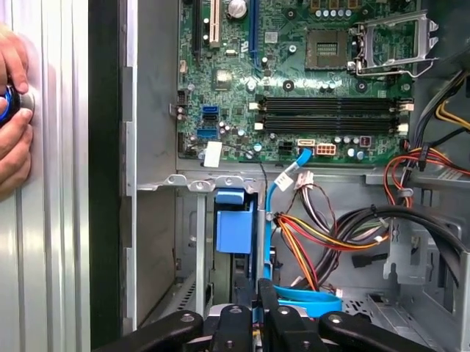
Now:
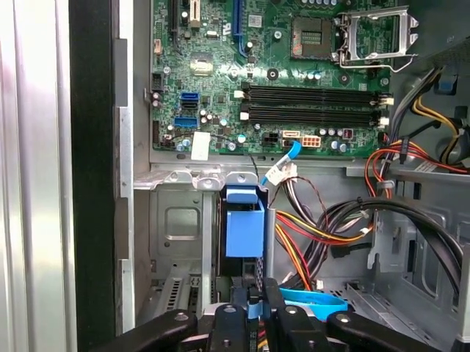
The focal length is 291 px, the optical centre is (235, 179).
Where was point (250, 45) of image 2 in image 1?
[264, 59]
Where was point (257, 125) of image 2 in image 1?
[272, 135]
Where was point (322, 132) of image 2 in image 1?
[336, 140]
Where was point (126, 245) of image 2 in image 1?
[130, 235]
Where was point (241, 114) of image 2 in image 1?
[256, 124]
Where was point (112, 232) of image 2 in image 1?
[118, 224]
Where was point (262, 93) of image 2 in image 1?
[277, 104]
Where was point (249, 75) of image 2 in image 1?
[265, 87]
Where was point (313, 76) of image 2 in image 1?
[328, 86]
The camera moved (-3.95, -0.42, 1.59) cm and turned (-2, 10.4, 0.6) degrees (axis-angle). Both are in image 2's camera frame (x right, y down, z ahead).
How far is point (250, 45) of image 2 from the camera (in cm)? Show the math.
Same point in image 1: (264, 59)
Lens distortion: small
With the camera's turn undone = (264, 59) rotated by (2, -10.4, -0.6) degrees = (210, 47)
Shift in x = 210 - 250 = -40 px
Pixels from centre = 210 - 235 = -25 px
Depth = (focal length * move right - pixels from centre * move ahead) / shift = (291 * (-3.95) - (-25) * 1.59) / (-40) = (-1149.45 - (-39.75)) / (-40) = -1109.7 / (-40) = 27.7 cm
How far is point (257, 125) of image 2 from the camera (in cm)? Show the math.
Same point in image 1: (272, 135)
Lens distortion: small
With the camera's turn undone = (272, 135) rotated by (2, -10.4, -0.6) degrees = (219, 125)
Shift in x = 219 - 257 = -38 px
Pixels from centre = 219 - 235 = -16 px
Depth = (focal length * move right - pixels from centre * move ahead) / shift = (291 * (-3.95) - (-16) * 1.59) / (-38) = (-1149.45 - (-25.44)) / (-38) = -1124.01 / (-38) = 29.6 cm
